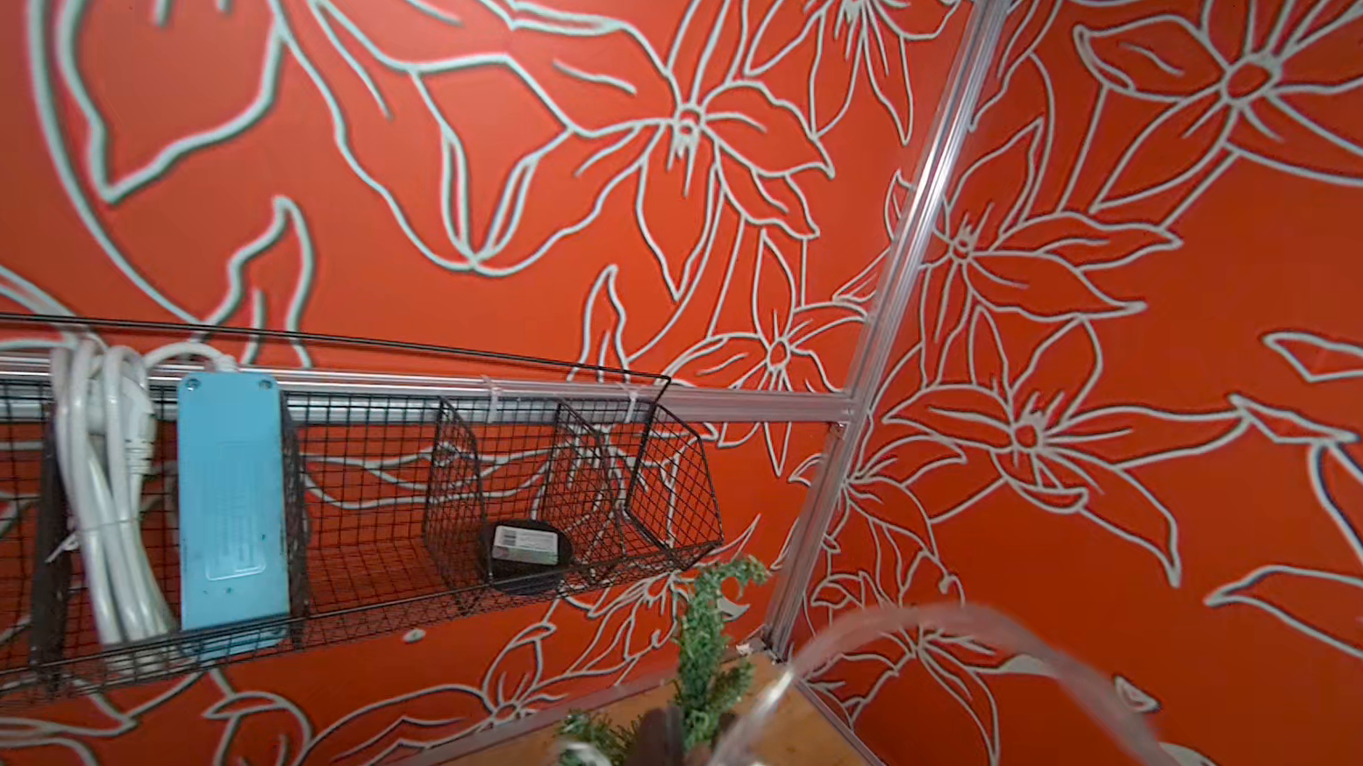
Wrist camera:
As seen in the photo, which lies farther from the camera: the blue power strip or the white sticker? the white sticker
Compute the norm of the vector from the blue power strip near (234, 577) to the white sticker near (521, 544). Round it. about 8 inches
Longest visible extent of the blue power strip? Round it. about 6 inches
